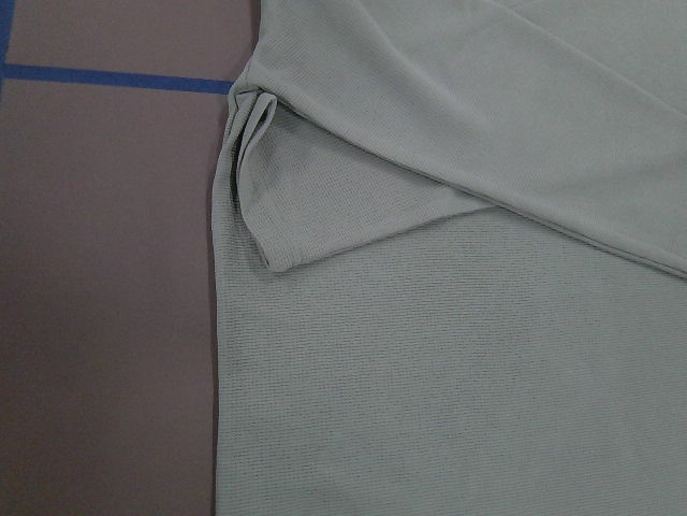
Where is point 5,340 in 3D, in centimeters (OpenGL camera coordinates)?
(-19.0, -4.4, -27.9)

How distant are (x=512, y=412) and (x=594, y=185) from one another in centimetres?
17.8

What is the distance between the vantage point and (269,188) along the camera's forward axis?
12.91 inches

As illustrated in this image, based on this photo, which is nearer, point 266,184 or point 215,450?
point 215,450

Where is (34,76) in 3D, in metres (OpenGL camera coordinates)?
(-0.195, 0.116, -0.314)

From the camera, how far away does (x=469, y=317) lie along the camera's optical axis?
33.0 centimetres

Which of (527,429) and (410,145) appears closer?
(527,429)

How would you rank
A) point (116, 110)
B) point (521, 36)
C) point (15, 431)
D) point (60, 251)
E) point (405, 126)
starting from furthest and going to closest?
1. point (521, 36)
2. point (405, 126)
3. point (116, 110)
4. point (60, 251)
5. point (15, 431)

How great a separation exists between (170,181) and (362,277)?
13.7cm

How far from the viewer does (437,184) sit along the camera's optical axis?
349 millimetres

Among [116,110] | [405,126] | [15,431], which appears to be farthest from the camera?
[405,126]

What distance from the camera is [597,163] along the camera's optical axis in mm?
374

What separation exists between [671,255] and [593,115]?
12.0 cm

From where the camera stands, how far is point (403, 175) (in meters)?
0.35

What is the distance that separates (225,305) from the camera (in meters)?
0.30

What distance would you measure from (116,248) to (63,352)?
6.6cm

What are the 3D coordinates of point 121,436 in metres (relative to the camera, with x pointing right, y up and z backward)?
(-0.124, -0.098, -0.279)

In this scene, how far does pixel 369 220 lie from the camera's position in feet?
1.10

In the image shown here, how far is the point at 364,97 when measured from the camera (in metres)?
0.35

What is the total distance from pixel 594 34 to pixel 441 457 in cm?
34.7

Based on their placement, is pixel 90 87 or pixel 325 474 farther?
pixel 90 87

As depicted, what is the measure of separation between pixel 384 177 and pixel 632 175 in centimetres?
19.4

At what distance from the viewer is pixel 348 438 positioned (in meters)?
0.30
